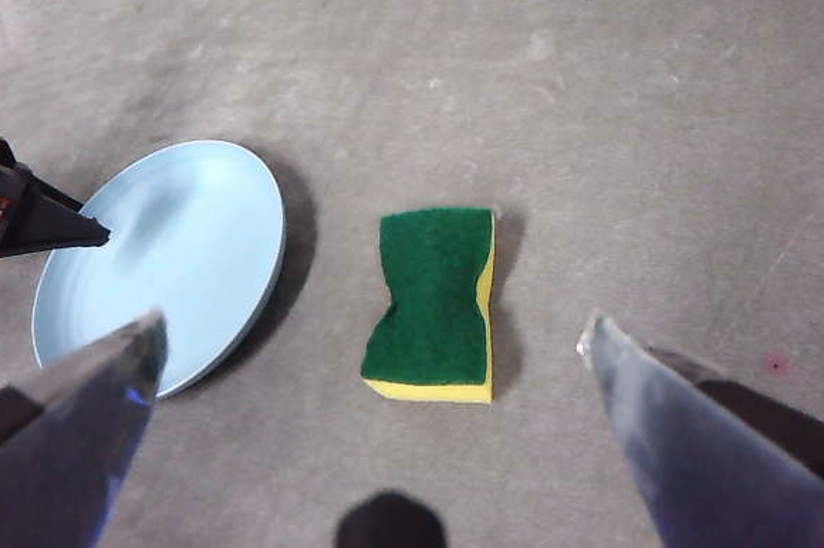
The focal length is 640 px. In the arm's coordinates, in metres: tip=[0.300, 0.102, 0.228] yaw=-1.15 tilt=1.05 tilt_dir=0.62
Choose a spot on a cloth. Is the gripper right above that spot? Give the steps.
Cloth: at (436, 300)
Where the gripper would land: (528, 529)
Error right in the image ≈ -0.029 m
Error up in the image ≈ 0.104 m
Image right, in the arm's axes = (cos(yaw), sin(yaw)) = (cos(-1.15), sin(-1.15)) = (0.408, -0.913)
Image up, in the arm's axes = (-sin(yaw), cos(yaw)) = (0.913, 0.408)
Move = error right × image right + error up × image up = -0.029 × (0.408, -0.913) + 0.104 × (0.913, 0.408) = (0.083, 0.069) m
Target = tip + move = (0.300, 0.102) + (0.083, 0.069) = (0.383, 0.171) m
Distance to move = √(0.083² + 0.069²) = 0.108 m
Lined up (within 0.02 m)? 0.108 ≥ 0.02, so no
